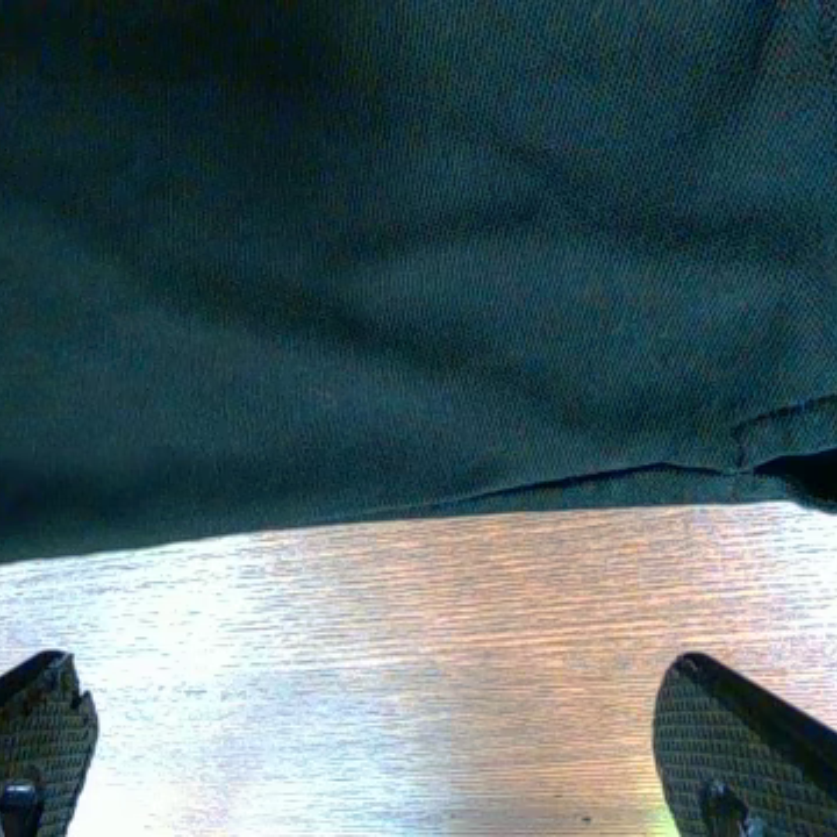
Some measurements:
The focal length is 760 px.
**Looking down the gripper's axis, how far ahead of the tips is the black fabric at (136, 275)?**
Estimated 3.8 in.

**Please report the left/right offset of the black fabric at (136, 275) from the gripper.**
Estimate: 2.1 in left.

